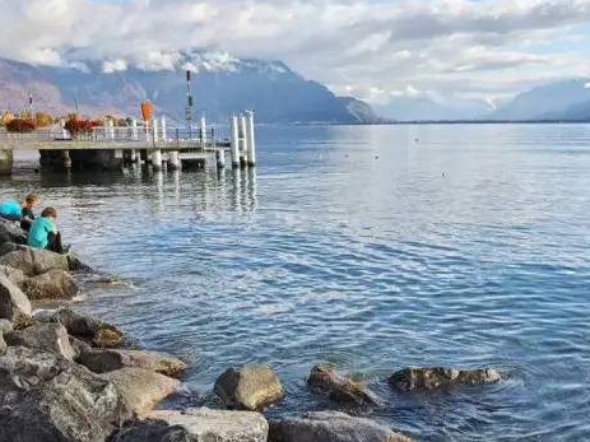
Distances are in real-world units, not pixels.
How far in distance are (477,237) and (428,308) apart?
441 inches

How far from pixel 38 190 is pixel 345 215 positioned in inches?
955

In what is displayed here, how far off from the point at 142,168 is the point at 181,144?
4462mm

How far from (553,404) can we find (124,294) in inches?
474

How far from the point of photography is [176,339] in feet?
52.7

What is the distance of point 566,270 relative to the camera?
22471 millimetres

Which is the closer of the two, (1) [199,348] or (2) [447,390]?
(2) [447,390]

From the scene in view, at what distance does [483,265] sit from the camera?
76.4 ft

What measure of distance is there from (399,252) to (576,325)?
377 inches

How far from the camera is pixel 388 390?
42.5ft

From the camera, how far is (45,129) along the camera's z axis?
2568 inches

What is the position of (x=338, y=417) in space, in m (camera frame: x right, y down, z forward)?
(0.63, 2.84, 10.35)

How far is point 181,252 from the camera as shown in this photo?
26727 mm

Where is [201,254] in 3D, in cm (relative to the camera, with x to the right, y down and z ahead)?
(-348, 123, 2653)

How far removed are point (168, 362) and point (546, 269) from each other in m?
13.7

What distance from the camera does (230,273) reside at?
75.7 feet

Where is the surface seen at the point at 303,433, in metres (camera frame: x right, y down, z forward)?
(0.12, 2.95, 9.94)

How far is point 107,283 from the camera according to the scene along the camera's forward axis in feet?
69.0

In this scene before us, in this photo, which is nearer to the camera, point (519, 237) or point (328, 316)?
point (328, 316)

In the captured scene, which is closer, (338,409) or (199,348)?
(338,409)

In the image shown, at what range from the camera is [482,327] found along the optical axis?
657 inches

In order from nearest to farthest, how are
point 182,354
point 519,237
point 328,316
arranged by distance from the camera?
point 182,354 < point 328,316 < point 519,237

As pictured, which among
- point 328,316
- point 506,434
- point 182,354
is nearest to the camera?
point 506,434
